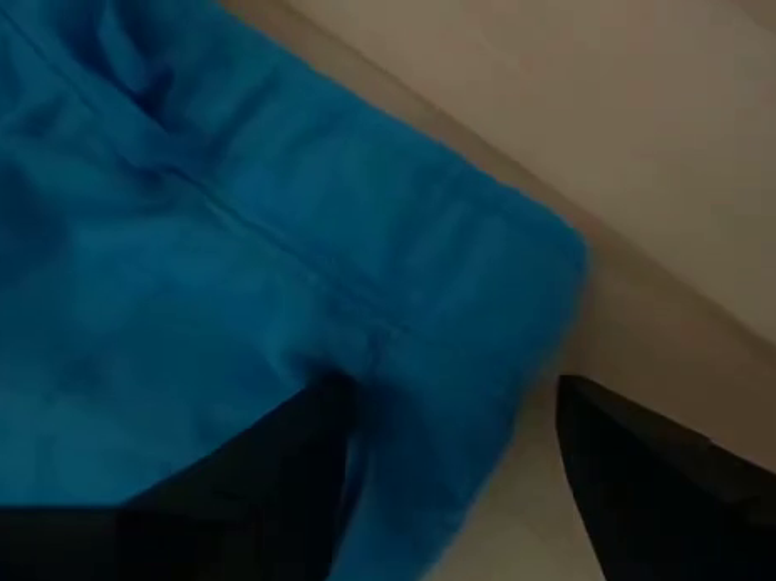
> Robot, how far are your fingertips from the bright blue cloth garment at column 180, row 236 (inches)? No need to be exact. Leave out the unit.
3
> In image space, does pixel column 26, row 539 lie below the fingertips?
yes
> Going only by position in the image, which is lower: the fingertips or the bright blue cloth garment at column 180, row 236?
the fingertips
